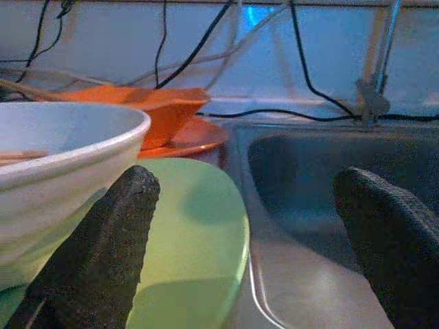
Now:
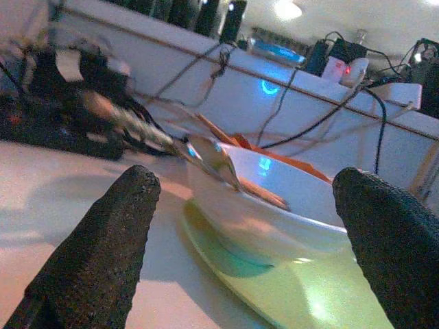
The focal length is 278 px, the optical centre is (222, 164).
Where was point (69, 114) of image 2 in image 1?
out of view
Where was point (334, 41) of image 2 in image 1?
out of view
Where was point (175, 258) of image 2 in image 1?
out of view
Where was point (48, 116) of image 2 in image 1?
out of view
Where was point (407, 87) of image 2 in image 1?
out of view
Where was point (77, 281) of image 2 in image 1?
on the gripper
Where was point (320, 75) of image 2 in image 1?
out of view
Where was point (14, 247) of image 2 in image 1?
out of view
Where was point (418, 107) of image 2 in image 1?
out of view
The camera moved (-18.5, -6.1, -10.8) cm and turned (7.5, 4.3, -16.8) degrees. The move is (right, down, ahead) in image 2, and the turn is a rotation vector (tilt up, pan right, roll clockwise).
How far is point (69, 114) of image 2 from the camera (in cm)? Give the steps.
In image 1: out of view, so can't triangulate
Depth ≈ 34.3 cm
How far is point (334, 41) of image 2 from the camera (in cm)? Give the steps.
In image 1: out of view, so can't triangulate
Depth ≈ 61.5 cm
